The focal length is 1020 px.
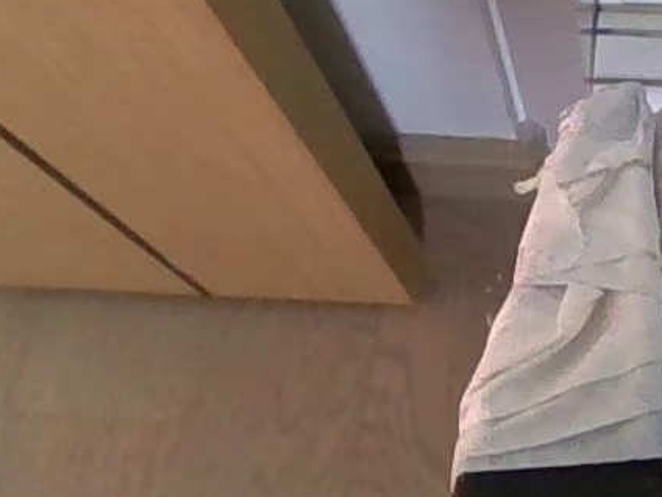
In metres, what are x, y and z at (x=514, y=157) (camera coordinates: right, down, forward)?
(0.130, -0.066, 0.714)

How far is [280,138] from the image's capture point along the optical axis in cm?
49.7

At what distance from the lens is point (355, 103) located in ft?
2.233

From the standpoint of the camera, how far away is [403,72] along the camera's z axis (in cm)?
64.3

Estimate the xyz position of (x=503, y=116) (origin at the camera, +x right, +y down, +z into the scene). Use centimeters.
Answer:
(11.7, -9.1, 68.4)

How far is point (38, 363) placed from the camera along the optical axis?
2.638 ft

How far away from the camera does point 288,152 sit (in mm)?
511

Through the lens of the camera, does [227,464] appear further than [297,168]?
Yes

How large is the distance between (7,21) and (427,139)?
35.2cm

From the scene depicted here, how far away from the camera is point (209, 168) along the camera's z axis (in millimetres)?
543

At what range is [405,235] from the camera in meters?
0.694

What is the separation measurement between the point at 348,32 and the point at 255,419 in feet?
0.947

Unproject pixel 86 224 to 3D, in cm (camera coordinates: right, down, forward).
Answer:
(-14.4, -1.7, 65.5)

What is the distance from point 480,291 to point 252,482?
202 mm

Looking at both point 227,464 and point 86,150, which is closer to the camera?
point 86,150

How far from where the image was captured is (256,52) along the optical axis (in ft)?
1.448

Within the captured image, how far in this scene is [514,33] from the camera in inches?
23.32

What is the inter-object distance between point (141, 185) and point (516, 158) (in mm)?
270

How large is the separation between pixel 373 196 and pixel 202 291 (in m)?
0.196

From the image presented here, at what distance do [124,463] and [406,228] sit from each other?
25.5 centimetres
